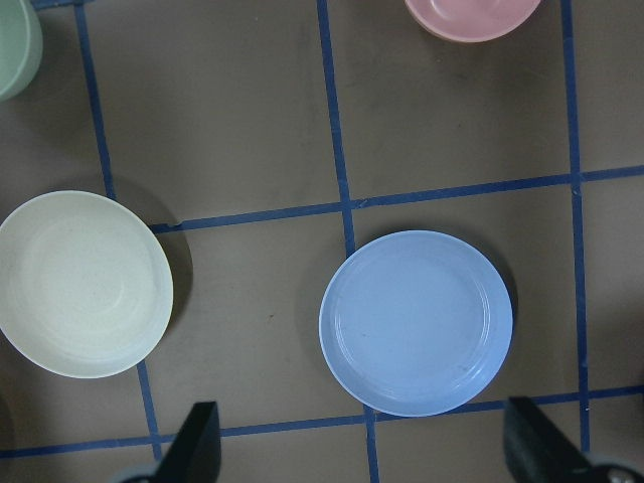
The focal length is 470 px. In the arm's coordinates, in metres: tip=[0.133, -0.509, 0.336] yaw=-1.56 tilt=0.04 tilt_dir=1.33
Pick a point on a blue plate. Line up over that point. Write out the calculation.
Blue plate: pixel (417, 309)
Spot straight below the gripper: (348, 270)
Gap right in the picture: about 0.074 m
Gap up in the picture: about -0.044 m
Picture right, in the arm's axes = (cos(yaw), sin(yaw)) = (cos(-1.56), sin(-1.56)) = (0.011, -1.000)
Picture up, in the arm's axes = (-sin(yaw), cos(yaw)) = (1.000, 0.011)
Move = gap right * picture right + gap up * picture up = 0.074 * (0.011, -1.000) + (-0.044) * (1.000, 0.011) = (-0.043, -0.074) m
New position = tip + move = (0.133, -0.509) + (-0.043, -0.074) = (0.090, -0.583) m
Length of the move = sqrt((-0.043)^2 + (-0.074)^2) = 0.086 m
Lined up to begin with (within 0.02 m)? 0.086 >= 0.02, so no
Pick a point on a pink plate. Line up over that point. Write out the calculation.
Pink plate: pixel (459, 20)
Spot straight below the gripper: (348, 270)
Gap right in the picture: about 0.111 m
Gap up in the picture: about 0.247 m
Picture right, in the arm's axes = (cos(yaw), sin(yaw)) = (cos(-1.56), sin(-1.56)) = (0.011, -1.000)
Picture up, in the arm's axes = (-sin(yaw), cos(yaw)) = (1.000, 0.011)
Move = gap right * picture right + gap up * picture up = 0.111 * (0.011, -1.000) + 0.247 * (1.000, 0.011) = (0.248, -0.108) m
New position = tip + move = (0.133, -0.509) + (0.248, -0.108) = (0.381, -0.617) m
Length of the move = sqrt(0.248^2 + (-0.108)^2) = 0.270 m
Lined up to begin with (within 0.02 m)? 0.270 >= 0.02, so no
